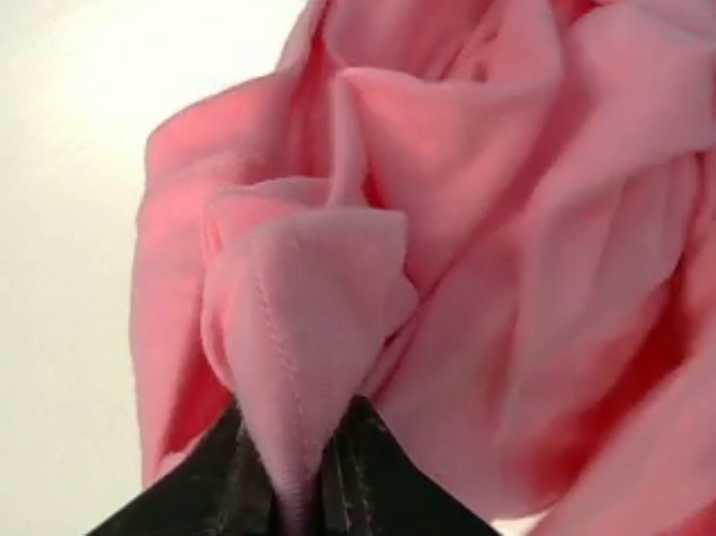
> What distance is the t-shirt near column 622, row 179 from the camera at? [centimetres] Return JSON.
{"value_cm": 22.9}
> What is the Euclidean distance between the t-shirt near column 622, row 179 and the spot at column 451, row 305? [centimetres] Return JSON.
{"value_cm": 5.5}
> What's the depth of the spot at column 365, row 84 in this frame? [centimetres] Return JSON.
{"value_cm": 22.6}
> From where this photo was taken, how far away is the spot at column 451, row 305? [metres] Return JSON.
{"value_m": 0.220}
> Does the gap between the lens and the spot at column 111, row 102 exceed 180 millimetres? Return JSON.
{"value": true}
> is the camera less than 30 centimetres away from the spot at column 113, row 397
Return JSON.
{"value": false}
